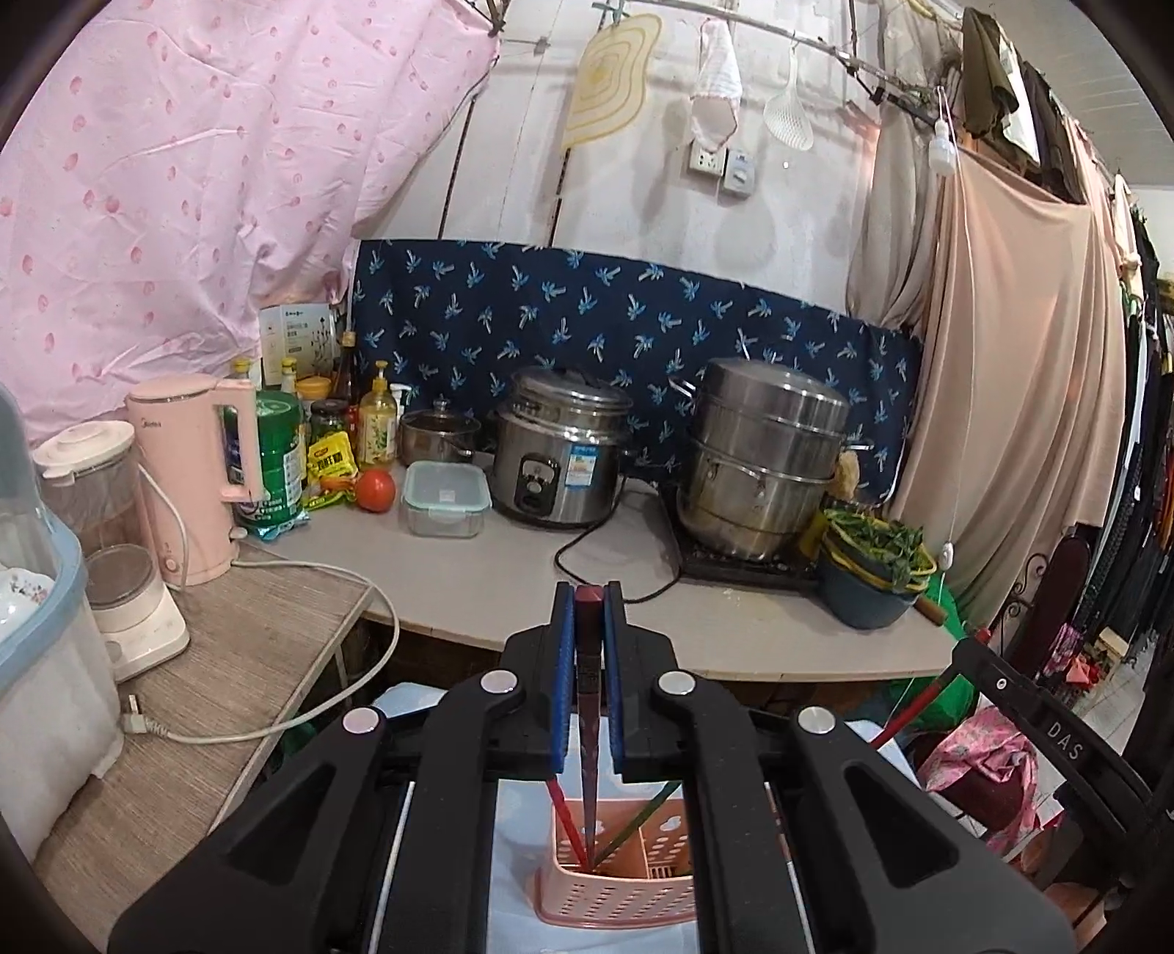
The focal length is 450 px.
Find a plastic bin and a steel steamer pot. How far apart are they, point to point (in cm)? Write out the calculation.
Plastic bin: at (446, 498), depth: about 70.8 cm
Steel steamer pot: at (768, 432), depth: about 66.3 cm
Gap in the image plane: about 52.2 cm
Depth gap = 70.8 - 66.3 = 4.5 cm
Distance = sqrt(gap in the image plane^2 + depth gap^2) = sqrt(52.2^2 + 4.5^2) = 52.4 cm
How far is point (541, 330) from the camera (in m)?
0.971
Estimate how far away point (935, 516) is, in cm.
89.5
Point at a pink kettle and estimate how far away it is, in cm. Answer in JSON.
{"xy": [202, 488], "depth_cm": 39.3}
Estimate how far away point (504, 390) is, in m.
1.037
